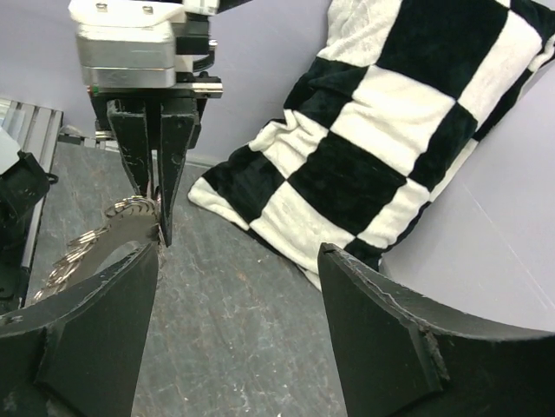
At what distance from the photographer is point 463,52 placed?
609 millimetres

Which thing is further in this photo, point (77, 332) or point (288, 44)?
point (288, 44)

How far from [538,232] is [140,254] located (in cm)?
71.1

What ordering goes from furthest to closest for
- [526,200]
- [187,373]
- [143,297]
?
1. [526,200]
2. [187,373]
3. [143,297]

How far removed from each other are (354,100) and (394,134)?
0.086 meters

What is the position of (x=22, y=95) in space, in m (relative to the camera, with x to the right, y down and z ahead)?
(-0.485, -0.214, 0.663)

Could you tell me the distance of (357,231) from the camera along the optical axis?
0.674 metres

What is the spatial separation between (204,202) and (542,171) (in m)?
0.586

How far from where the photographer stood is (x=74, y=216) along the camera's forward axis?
0.579 m

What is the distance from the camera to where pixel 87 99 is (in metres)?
0.701

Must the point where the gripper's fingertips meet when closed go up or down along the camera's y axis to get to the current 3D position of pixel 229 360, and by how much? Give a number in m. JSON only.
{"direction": "down", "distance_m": 0.209}

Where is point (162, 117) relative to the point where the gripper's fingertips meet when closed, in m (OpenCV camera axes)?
(-0.051, -0.070, 0.064)

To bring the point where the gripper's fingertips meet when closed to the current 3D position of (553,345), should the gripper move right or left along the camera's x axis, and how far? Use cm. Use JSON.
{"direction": "right", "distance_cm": 4.7}

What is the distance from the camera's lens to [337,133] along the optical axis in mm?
649

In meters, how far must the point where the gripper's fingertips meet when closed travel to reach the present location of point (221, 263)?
0.527

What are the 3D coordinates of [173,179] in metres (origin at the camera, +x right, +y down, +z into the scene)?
(-0.074, -0.020, 0.257)

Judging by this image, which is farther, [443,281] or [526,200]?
[443,281]

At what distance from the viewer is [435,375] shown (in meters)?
0.064

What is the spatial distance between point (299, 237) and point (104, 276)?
0.601 m

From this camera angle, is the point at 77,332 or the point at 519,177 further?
the point at 519,177

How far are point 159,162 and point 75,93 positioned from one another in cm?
56.9

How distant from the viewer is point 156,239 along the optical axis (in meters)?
0.277

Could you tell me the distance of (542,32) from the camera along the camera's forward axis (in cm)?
64.0

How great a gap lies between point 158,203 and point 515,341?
0.806ft

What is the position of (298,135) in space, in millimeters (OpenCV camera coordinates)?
(37, -132, 685)

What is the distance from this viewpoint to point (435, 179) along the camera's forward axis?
0.702 m

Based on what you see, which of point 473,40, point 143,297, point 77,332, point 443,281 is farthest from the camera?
point 443,281
